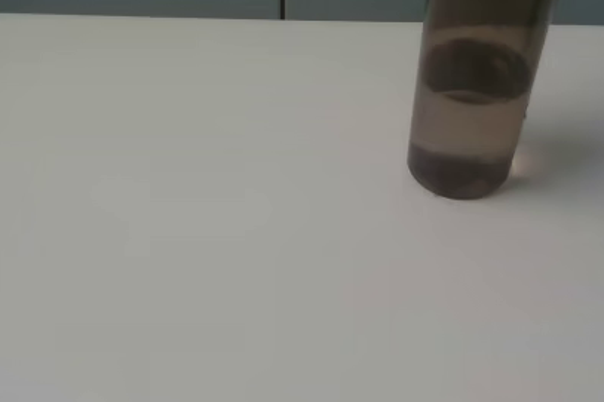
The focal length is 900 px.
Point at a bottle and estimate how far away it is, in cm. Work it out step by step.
Location: (471, 106)
Opposite edges: (418, 73), (530, 88)
Apparent span = sqrt((530 - 418)^2 + (88 - 73)^2) = 113 px
Real span: about 5.4 cm
Distance from the camera = focal length * real span / apparent span = 900 * 5.4 / 113 = 43.0 cm
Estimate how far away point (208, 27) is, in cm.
60.9
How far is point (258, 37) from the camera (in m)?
0.60
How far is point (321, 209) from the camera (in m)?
0.47
